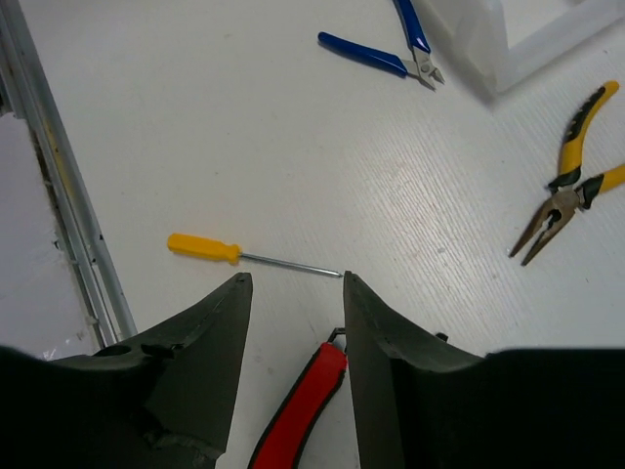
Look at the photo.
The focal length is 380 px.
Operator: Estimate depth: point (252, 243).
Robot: That's 35.4 centimeters.
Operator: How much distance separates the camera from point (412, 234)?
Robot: It's roughly 32.9 centimeters from the lens.
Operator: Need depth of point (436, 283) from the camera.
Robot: Estimated at 32.0 centimeters.
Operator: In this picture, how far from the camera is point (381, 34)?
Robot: Point (381, 34) sits about 35.7 centimeters away.
